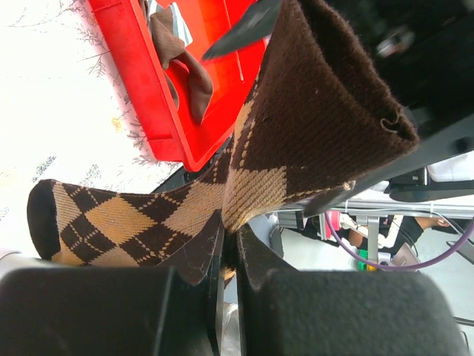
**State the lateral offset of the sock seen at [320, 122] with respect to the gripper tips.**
Right 34mm.

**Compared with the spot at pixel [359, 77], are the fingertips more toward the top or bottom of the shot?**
Bottom.

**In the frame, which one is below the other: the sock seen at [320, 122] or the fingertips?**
The fingertips.

